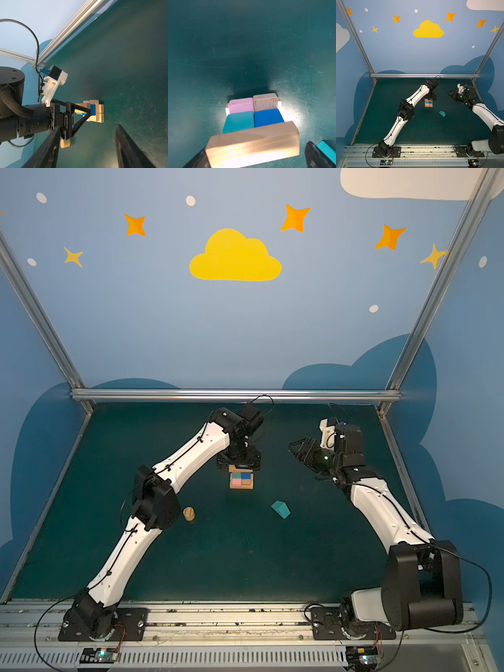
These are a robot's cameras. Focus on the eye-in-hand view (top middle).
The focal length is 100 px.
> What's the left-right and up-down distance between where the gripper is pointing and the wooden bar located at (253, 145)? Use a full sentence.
Lining the jaws up with the wooden bar located at (253, 145) requires a translation of 0.2 inches to the left and 0.5 inches up.
